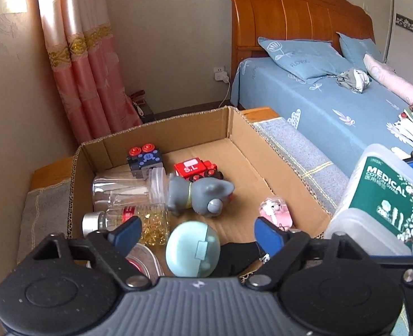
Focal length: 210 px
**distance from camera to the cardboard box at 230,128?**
Maybe 13.9 inches.

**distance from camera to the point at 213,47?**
Maybe 47.9 inches.

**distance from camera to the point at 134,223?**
Maybe 5.1 inches.

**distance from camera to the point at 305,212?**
Maybe 8.4 inches.

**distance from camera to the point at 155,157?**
Maybe 11.5 inches.

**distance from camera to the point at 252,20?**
Maybe 39.5 inches.

